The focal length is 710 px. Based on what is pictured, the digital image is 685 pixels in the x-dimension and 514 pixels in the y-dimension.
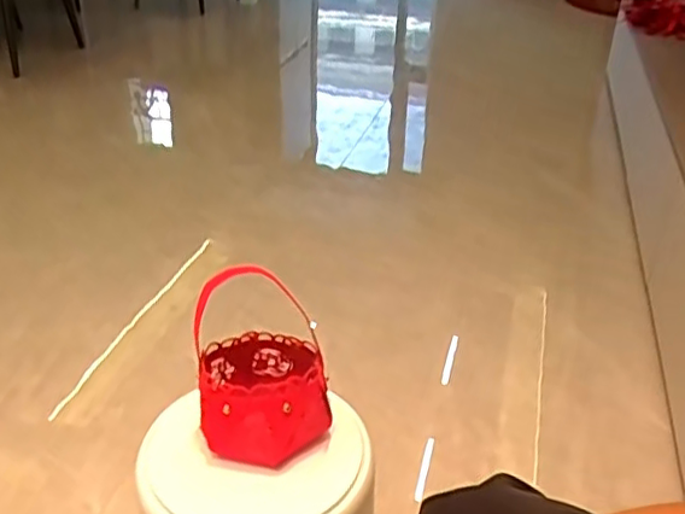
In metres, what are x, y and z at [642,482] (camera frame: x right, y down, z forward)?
(0.430, 0.323, 1.023)

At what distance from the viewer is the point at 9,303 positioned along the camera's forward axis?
132.3 centimetres

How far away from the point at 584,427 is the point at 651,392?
0.183 m

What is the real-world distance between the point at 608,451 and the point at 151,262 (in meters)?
0.933

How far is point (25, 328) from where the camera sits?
4.228ft

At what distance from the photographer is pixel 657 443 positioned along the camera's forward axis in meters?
1.103

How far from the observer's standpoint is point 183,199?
5.483 feet

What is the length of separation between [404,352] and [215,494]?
0.716 meters

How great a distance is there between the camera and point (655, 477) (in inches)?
40.20

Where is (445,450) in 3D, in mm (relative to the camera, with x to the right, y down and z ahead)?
(161, 303, 1114)

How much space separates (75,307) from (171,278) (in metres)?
0.200

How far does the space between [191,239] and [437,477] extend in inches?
31.70

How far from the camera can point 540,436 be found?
1.117 metres

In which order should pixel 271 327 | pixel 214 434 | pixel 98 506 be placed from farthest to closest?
pixel 271 327 > pixel 98 506 > pixel 214 434

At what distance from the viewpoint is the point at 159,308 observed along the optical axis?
140.5 centimetres

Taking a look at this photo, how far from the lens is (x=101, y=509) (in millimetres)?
979

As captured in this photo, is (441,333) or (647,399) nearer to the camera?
(647,399)

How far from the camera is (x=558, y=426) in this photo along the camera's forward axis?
113.5cm

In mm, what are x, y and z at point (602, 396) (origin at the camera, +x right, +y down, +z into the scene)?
(450, 241, 1232)

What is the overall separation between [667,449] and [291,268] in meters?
0.856

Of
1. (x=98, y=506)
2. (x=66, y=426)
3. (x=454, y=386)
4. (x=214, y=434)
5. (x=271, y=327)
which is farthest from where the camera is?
(x=271, y=327)

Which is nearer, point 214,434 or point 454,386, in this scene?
point 214,434

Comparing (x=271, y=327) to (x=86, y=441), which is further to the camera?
(x=271, y=327)
